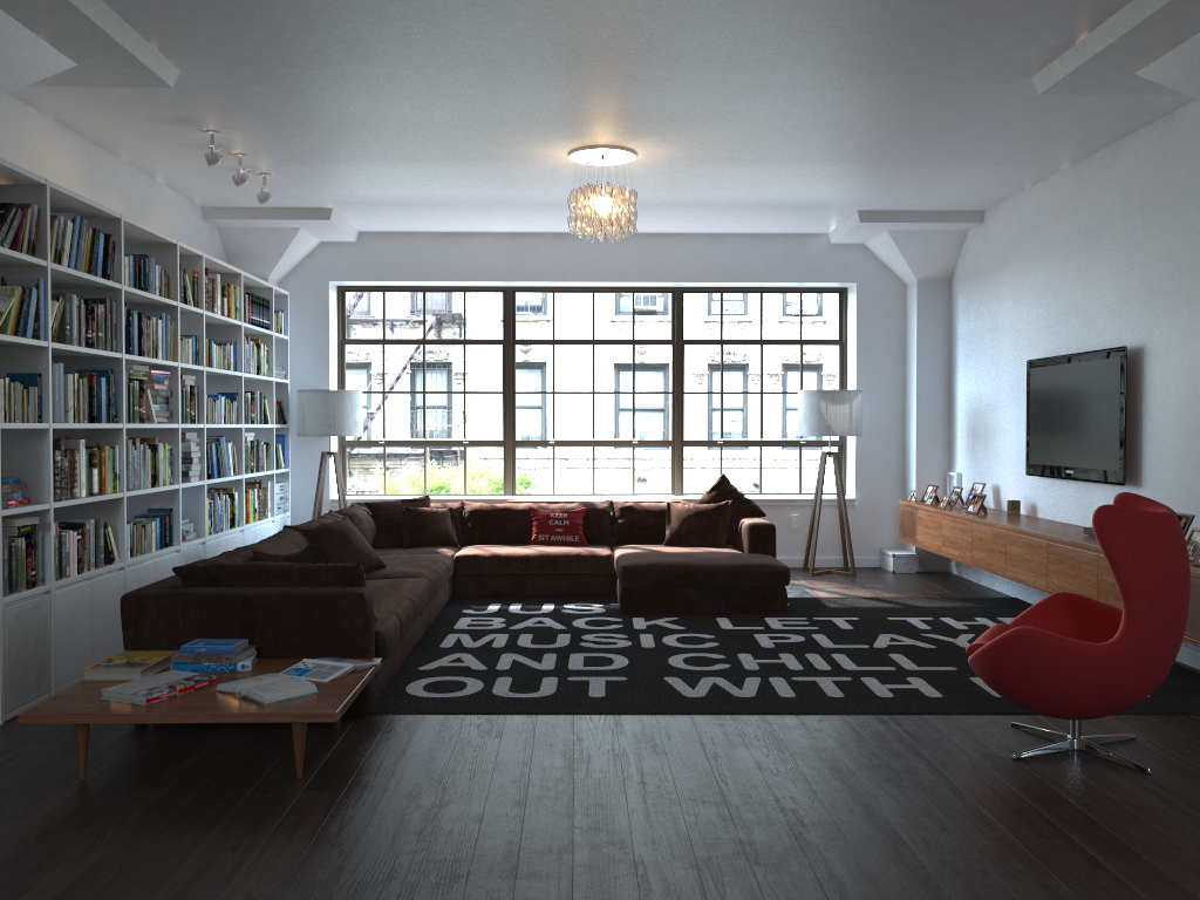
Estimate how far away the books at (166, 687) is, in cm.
391.5
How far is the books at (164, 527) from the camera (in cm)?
639.5
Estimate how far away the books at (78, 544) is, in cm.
532.3
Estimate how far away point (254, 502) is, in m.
8.166
